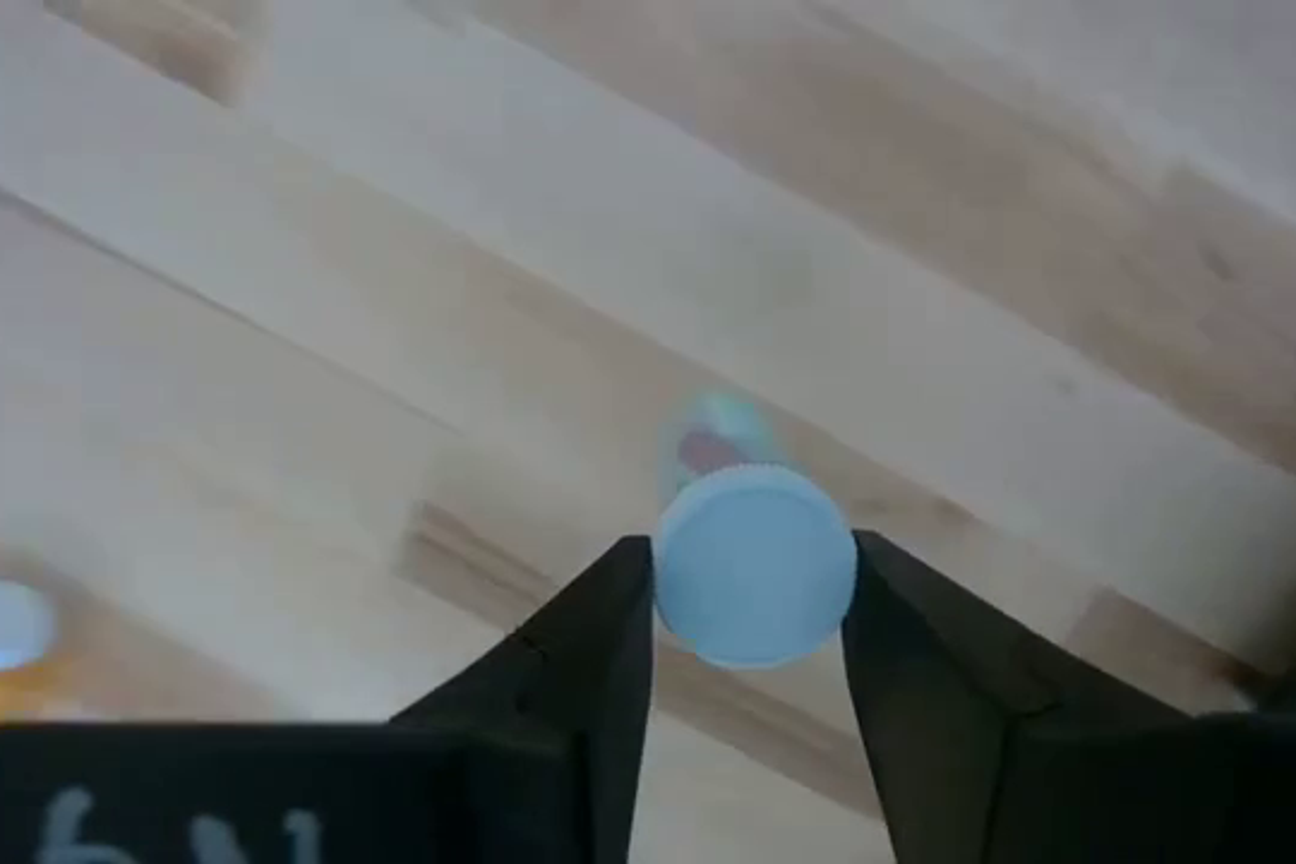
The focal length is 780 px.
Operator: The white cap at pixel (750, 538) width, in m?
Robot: It measures about 0.025 m.
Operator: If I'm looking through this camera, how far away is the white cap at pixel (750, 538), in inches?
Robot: It's about 3.9 in away.
